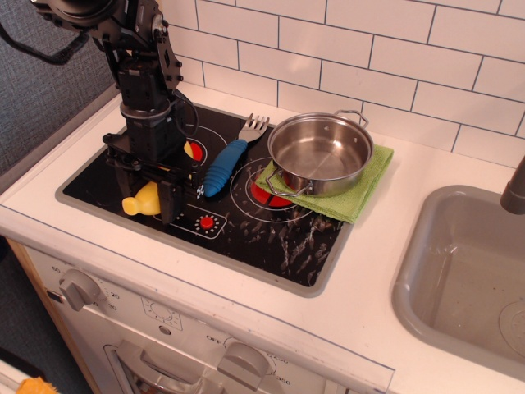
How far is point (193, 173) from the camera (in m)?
0.409
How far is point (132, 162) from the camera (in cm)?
44.8
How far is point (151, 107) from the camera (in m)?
0.390
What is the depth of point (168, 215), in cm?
44.2
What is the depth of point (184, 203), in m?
0.458
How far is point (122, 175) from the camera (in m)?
0.442
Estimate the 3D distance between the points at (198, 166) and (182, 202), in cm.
5.6
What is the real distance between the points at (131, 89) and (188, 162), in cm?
7.6
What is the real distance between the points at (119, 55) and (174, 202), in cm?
12.8
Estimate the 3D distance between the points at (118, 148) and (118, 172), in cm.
2.2
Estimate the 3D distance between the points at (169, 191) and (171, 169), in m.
0.020
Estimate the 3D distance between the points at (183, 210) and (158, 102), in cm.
11.3
